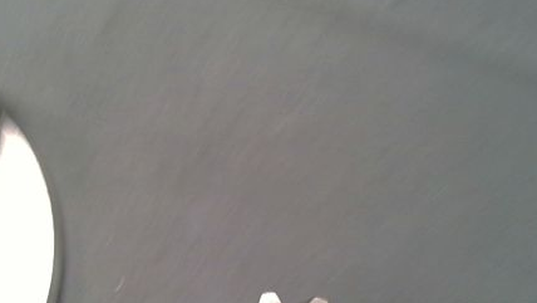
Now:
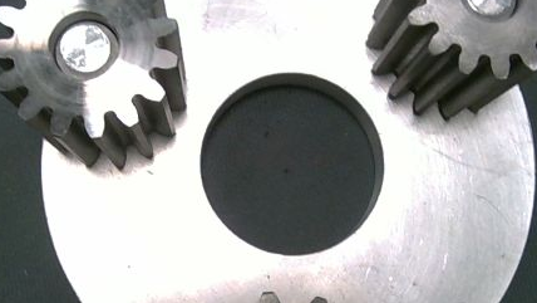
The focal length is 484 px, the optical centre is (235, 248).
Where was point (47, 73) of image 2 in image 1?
out of view
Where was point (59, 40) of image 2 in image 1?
out of view
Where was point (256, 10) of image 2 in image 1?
out of view
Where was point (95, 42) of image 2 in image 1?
out of view
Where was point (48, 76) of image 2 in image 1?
out of view
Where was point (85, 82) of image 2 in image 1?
out of view
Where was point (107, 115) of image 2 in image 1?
out of view
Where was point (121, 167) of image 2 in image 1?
out of view
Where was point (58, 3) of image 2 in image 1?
out of view
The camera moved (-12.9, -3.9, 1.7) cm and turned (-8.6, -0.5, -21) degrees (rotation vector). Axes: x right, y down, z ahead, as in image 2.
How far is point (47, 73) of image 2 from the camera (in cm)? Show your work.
Match in image 1: out of view, so can't triangulate
Estimated depth ≈ 10.4 cm
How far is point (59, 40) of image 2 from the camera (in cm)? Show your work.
Match in image 1: out of view, so can't triangulate
Estimated depth ≈ 10.6 cm
